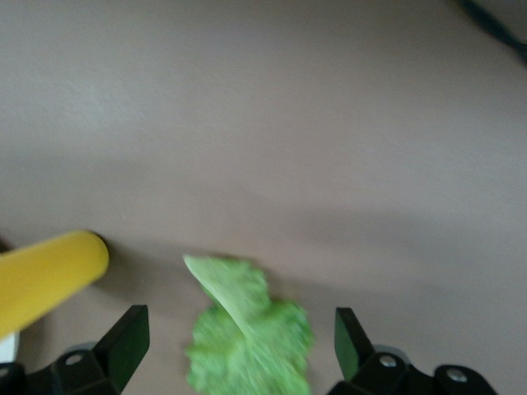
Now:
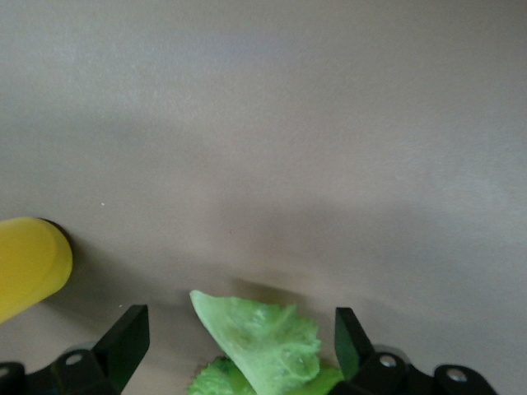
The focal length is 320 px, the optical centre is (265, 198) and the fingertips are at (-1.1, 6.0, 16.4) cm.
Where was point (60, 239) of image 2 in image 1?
[100, 242]
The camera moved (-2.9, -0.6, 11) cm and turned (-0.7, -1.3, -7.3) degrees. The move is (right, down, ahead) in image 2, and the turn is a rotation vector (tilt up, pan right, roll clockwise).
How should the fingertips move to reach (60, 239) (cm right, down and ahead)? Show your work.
Same point in image 1: (100, 242)
Lens distortion: small
Corrected for the turn = (100, 242) rotated by (0.7, 1.3, 7.3) degrees = (105, 217)
Shift in x = 105 − 60 = 45 px
Pixels from centre = 105 − 265 = -160 px
Depth = (focal length × move right − pixels from centre × move ahead) / shift = (320 × (-2.9) − (-160) × 11) / 45 = (-928 − (-1760)) / 45 = 832 / 45 = 18.5 cm
Right of the camera ≈ -12.0 cm
Down from the camera ≈ 2.4 cm
Offset = (right, down, depth) − fingertips = (-12.0, 2.4, 18.5) − (-1.1, 6.0, 16.4) = (-10.9, -3.6, 2.1) cm
Between the fingers? no
